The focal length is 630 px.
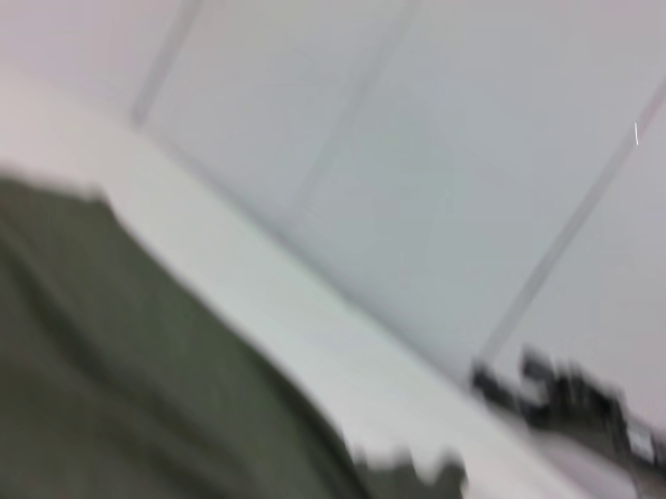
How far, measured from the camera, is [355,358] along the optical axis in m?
0.700

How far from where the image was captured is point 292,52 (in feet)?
3.576

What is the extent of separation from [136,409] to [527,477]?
474 millimetres

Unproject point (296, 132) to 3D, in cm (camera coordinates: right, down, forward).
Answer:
(-5.2, -20.8, 108.3)

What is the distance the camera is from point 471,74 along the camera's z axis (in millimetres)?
951

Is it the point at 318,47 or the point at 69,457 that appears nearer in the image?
the point at 69,457

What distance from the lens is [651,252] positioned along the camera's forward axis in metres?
0.829

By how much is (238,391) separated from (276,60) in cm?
77.2

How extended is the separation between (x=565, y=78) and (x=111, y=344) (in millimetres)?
734

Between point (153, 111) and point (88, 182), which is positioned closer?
point (88, 182)

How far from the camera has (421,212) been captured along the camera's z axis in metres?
0.974

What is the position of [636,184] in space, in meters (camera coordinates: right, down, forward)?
(0.407, -0.092, 0.842)

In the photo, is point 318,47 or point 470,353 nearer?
point 470,353

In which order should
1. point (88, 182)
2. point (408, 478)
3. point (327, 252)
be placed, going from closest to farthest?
1. point (408, 478)
2. point (88, 182)
3. point (327, 252)

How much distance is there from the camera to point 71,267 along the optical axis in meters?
0.487

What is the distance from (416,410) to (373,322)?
0.762 ft

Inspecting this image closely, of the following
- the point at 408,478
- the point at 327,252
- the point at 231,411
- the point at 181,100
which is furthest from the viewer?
the point at 181,100

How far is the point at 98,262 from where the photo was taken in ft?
1.728

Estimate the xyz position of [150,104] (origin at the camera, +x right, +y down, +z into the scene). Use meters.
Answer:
(-0.336, -0.286, 1.215)

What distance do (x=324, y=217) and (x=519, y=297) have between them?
338mm

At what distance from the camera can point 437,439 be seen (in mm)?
632

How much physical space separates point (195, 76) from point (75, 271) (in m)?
0.771

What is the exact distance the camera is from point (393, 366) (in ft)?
2.502
